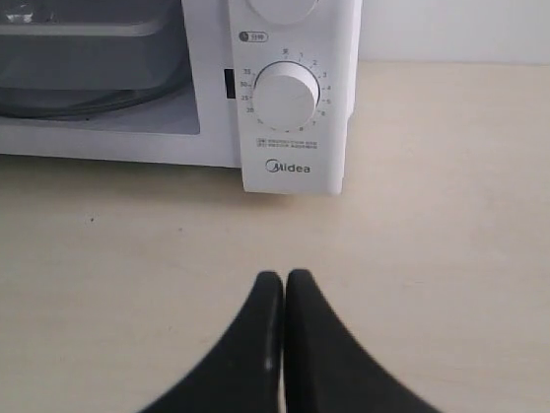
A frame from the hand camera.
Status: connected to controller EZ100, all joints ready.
[request] depth of the dial panel near (x=287, y=98)
Roughly is fine.
[reply] 0.33 m.
[request] Point (x=96, y=47) — depth? Roughly is fine.
[reply] 0.42 m.
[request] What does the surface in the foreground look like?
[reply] It is a smooth, pale beige surface that is mostly bare.
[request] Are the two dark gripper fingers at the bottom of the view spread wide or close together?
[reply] Close together
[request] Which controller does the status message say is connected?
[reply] The connected controller is EZ100.
[request] how far apart the dial panel near (x=287, y=98) and point (x=270, y=236)
Roughly is fine.
[reply] 0.12 m.
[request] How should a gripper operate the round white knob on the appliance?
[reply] Grasp it gently by its sides and rotate it without pulling it outward.
